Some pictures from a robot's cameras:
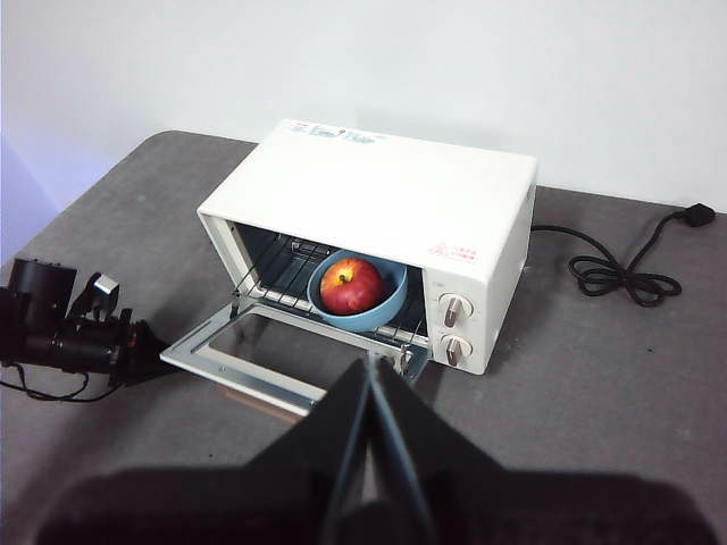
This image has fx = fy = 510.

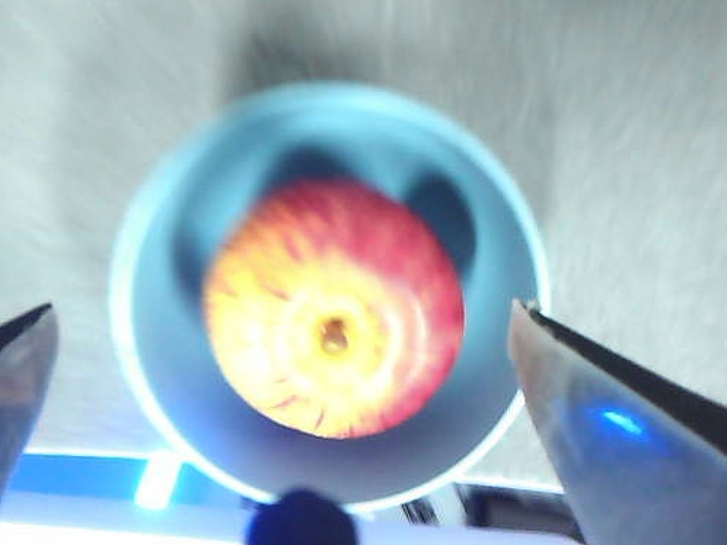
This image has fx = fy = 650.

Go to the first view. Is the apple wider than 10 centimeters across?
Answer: no
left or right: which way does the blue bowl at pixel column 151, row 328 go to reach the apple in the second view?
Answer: right
